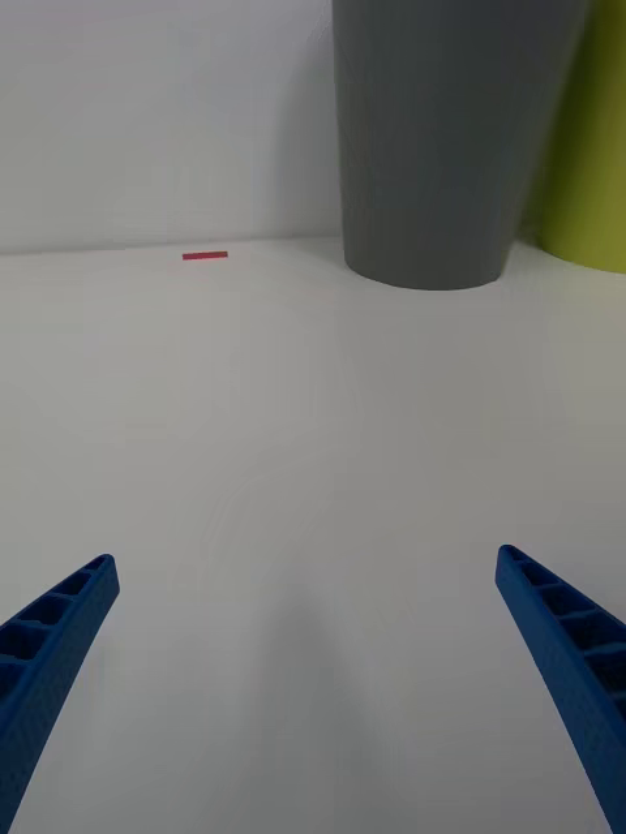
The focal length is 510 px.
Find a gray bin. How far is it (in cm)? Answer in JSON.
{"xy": [442, 137], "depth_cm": 37.4}
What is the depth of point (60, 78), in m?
0.456
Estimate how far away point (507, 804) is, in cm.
13.3
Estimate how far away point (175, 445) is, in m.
0.272
